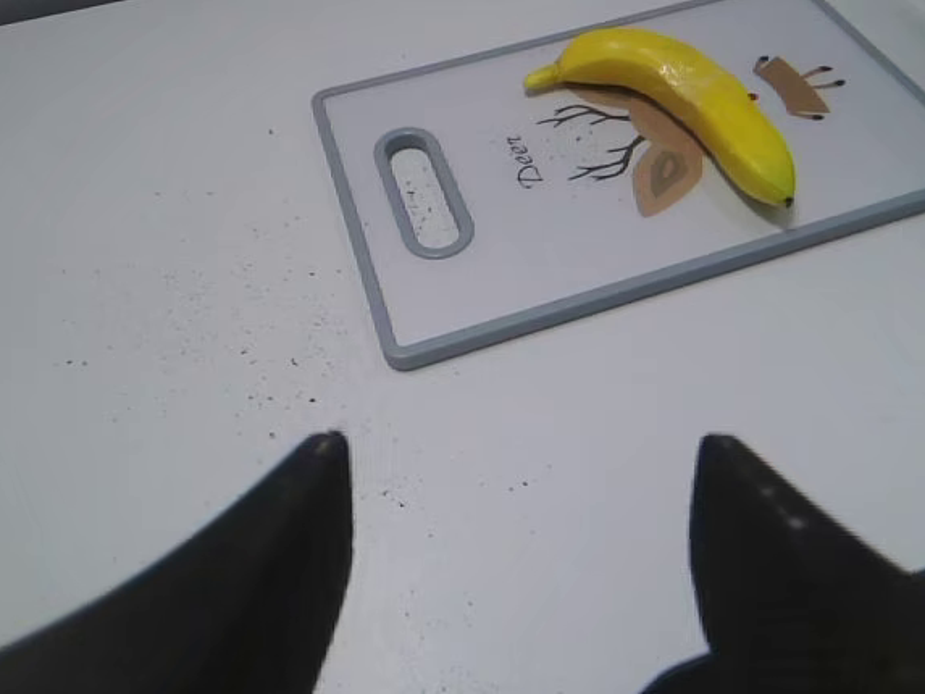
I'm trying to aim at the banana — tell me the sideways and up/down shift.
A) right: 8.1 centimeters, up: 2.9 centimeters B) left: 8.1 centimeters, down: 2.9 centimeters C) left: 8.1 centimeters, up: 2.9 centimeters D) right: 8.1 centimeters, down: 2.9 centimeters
A
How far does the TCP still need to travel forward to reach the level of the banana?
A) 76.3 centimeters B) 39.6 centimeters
B
